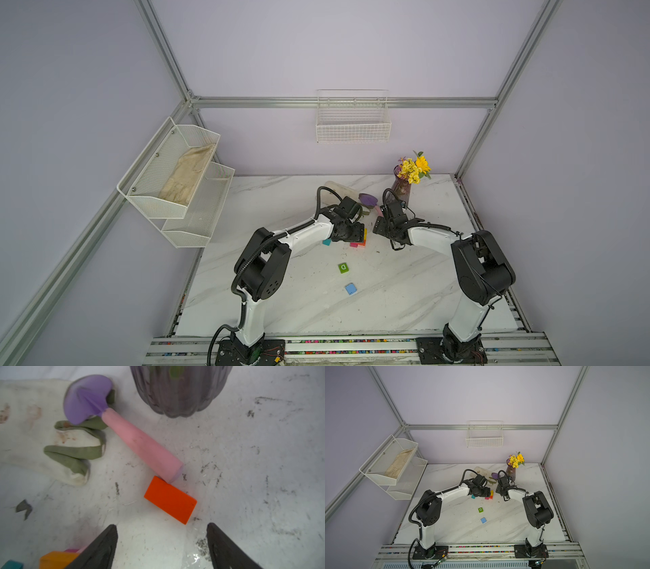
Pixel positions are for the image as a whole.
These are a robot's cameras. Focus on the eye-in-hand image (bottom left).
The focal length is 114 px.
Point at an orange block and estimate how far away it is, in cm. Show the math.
Pixel: (169, 500)
Edge pixels: (148, 487), (191, 513)
Apparent size = sqrt((191 - 148)**2 + (513 - 487)**2) = 50 px
True size ~ 5.0 cm
Distance from the camera = focal length * true size / apparent size = 114 * 5.0 / 50 = 11.4 cm
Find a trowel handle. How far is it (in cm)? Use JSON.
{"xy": [144, 445], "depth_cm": 11.4}
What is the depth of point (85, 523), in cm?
14.6
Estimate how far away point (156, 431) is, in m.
0.143
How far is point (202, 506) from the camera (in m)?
0.122
